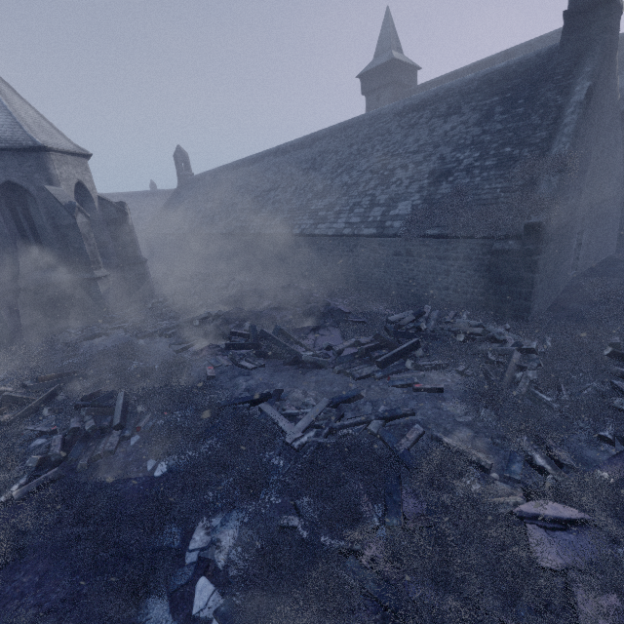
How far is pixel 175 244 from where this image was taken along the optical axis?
3334 cm

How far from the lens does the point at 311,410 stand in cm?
666

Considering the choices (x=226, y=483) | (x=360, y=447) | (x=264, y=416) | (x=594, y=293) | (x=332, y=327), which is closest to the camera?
(x=226, y=483)

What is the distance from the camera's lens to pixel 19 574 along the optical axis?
433cm

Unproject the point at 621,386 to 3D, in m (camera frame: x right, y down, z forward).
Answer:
(5.99, 1.44, 6.04)

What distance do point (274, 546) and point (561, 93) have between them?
1541cm

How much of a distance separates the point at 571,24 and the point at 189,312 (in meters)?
17.9

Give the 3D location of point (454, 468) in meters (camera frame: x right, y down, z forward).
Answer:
(2.20, 2.41, 4.80)

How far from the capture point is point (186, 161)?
41438 mm

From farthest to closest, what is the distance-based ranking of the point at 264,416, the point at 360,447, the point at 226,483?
the point at 264,416 > the point at 360,447 > the point at 226,483

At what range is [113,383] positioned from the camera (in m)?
8.66

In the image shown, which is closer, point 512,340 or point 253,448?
point 253,448

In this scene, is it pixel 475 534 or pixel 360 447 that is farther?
pixel 360 447

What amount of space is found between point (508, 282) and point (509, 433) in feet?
18.1

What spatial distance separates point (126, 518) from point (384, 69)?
35938 millimetres

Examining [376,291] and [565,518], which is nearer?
[565,518]

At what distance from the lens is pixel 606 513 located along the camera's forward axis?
3.90m

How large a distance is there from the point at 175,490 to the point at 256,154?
29346 mm

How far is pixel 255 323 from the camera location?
11.7 meters

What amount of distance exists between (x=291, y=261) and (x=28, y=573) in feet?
51.9

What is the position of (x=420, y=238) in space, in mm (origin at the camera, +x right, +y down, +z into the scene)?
(4097, -2774, 11758)

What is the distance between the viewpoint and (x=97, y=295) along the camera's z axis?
14.0m

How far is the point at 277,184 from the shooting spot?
22.1 meters
